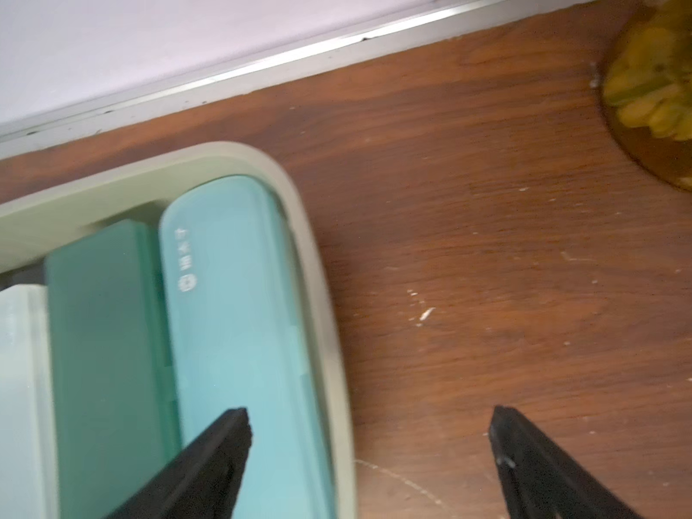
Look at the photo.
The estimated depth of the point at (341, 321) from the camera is 0.20 m.
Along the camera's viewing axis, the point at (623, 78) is 0.19 m out.
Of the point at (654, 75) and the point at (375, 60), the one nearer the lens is the point at (654, 75).
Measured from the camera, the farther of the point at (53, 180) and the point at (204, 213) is the point at (53, 180).
